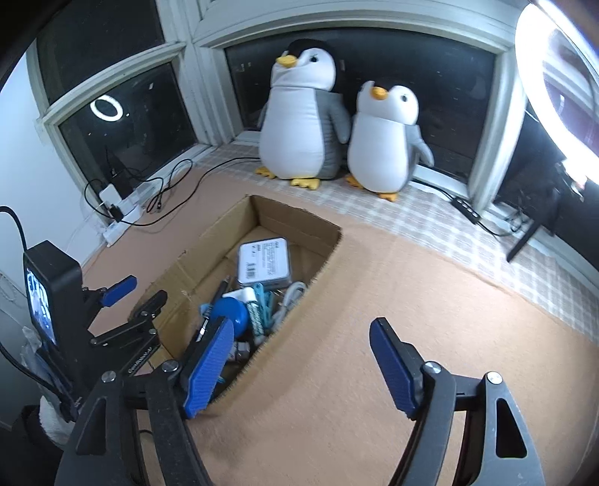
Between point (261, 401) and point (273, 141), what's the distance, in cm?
43.4 cm
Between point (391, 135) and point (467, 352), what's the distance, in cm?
33.2 cm
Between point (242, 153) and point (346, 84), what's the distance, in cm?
34.6 cm
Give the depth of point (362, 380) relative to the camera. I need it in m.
0.227 m
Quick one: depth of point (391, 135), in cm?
30.6 cm
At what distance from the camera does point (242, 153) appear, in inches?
23.0 in
